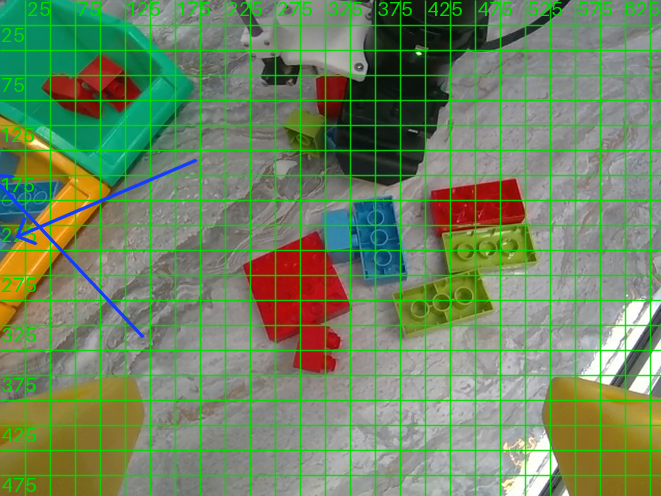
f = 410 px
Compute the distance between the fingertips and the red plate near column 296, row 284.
Close to 21.2cm.
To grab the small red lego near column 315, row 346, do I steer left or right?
It's left for the small red lego near column 315, row 346.
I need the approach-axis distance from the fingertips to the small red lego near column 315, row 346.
15.0cm or so.
